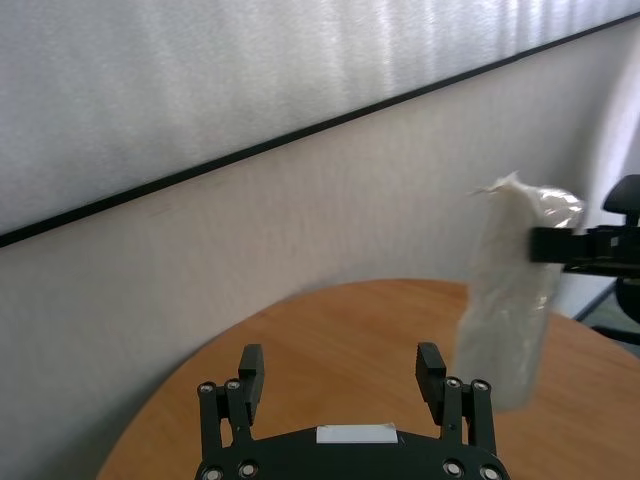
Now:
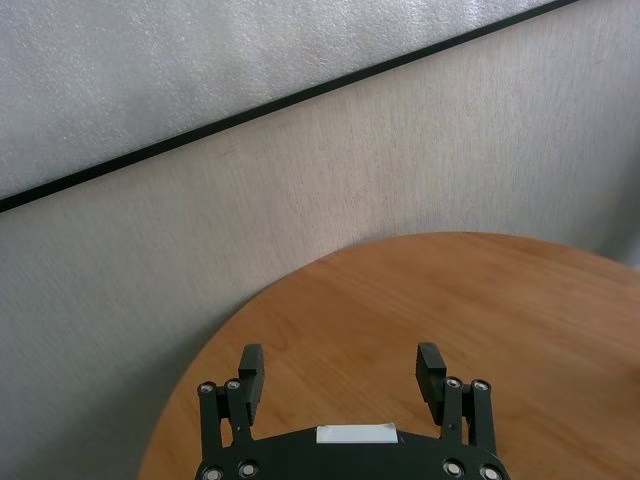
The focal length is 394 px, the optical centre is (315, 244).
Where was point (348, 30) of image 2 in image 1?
[277, 98]
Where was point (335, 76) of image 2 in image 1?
[266, 138]
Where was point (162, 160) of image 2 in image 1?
[93, 221]
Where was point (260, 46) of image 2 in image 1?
[193, 112]
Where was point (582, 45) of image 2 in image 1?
[484, 111]
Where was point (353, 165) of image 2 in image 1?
[288, 219]
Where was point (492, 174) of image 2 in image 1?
[419, 223]
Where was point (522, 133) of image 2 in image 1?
[442, 185]
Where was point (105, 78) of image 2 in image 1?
[32, 143]
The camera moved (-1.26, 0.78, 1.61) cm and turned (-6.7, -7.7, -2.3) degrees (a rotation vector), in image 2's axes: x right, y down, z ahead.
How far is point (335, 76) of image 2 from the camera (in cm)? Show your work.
In image 1: (266, 138)
Lens distortion: small
Without the rotation = (266, 138) rotated by (6.7, 7.7, 2.3) degrees = (324, 87)
Shift in x = 324 − 335 = -11 px
Pixels from centre = 324 − 315 = 9 px
Depth = (focal length × move right − pixels from centre × move ahead) ÷ shift = (394 × (-1.26) − 9 × 1.61) ÷ (-11) = (-496.44 − 14.49) ÷ (-11) = -510.93 ÷ (-11) = 46.4 cm
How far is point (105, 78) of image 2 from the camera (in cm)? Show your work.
In image 1: (32, 143)
Lens distortion: small
Without the rotation = (32, 143) rotated by (6.7, 7.7, 2.3) degrees = (102, 93)
Shift in y = 93 − 78 = 15 px
Pixels from centre = 93 − 244 = -151 px
Depth = (focal length × move down − pixels from centre × move ahead) ÷ shift = (394 × 0.78 − (-151) × 1.61) ÷ 15 = (307.32 − (-243.11)) ÷ 15 = 550.43 ÷ 15 = 36.7 cm
